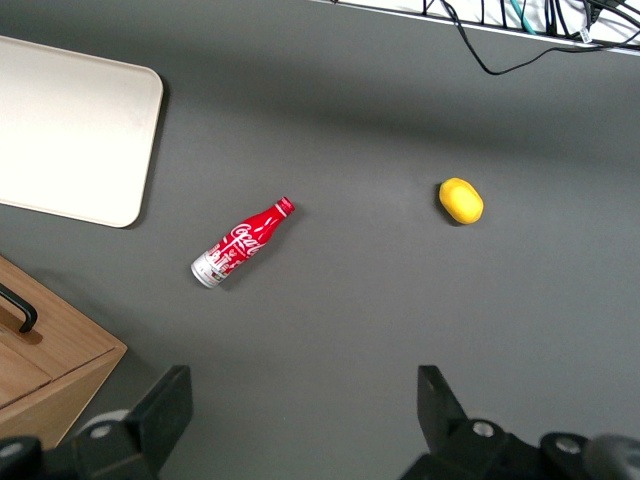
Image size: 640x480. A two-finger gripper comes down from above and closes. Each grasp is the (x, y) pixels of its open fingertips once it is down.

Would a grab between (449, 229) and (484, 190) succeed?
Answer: Yes

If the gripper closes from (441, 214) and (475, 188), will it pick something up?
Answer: Yes

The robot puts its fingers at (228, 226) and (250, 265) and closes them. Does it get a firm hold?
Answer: Yes

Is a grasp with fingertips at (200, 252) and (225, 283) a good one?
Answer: No

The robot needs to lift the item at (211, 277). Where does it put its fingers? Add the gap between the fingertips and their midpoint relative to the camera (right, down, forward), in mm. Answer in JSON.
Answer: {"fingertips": [[233, 223], [260, 256]], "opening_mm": 72, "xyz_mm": [-131, -1, 649]}

